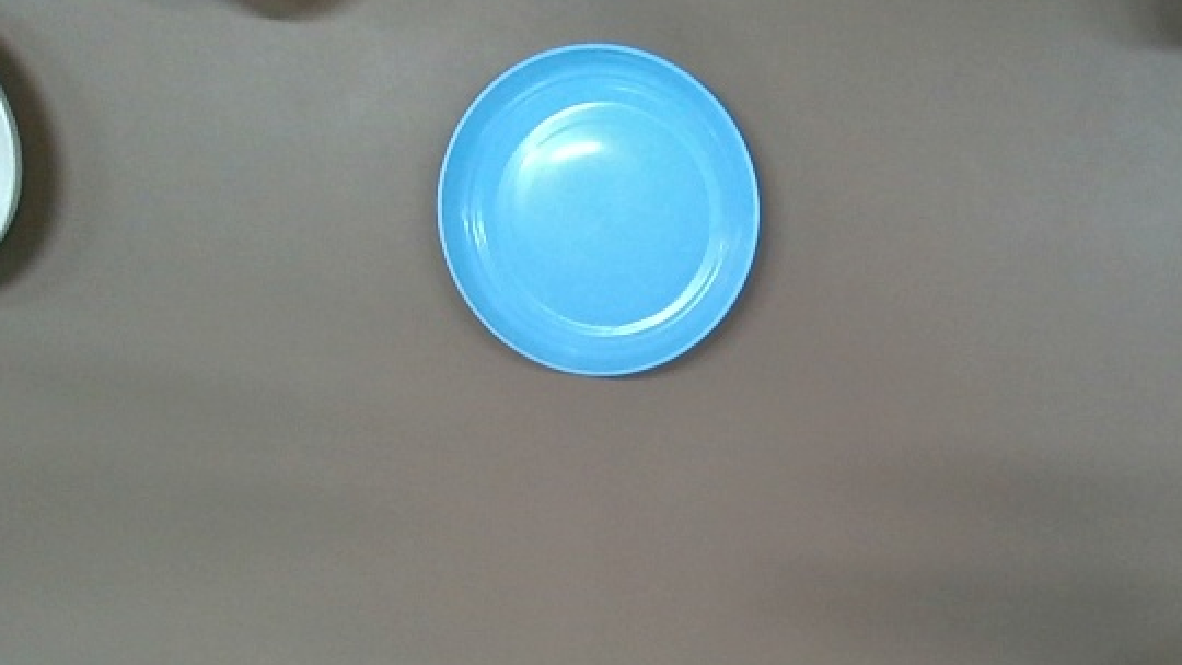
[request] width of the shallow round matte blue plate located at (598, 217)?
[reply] around 20.1 centimeters
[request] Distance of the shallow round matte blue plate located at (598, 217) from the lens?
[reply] around 54.1 centimeters
